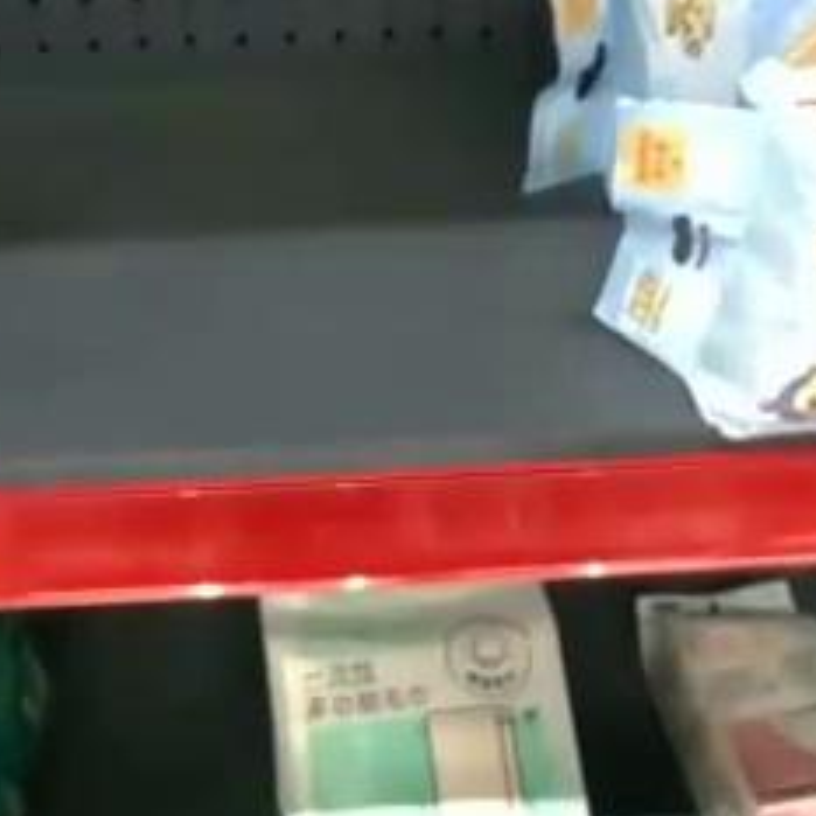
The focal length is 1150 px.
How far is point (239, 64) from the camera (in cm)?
56.0
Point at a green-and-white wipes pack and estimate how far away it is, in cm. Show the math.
Location: (425, 740)
Endpoints: (282, 795), (575, 762)
Span in the image = √((575 − 282)² + (795 − 762)²) = 295 px
Physical span ≈ 16.4 cm
Distance = focal length × physical span / span in the image = 1150 × 16.4 / 295 = 63.9 cm
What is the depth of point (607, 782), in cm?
71.6
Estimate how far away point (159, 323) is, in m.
0.413
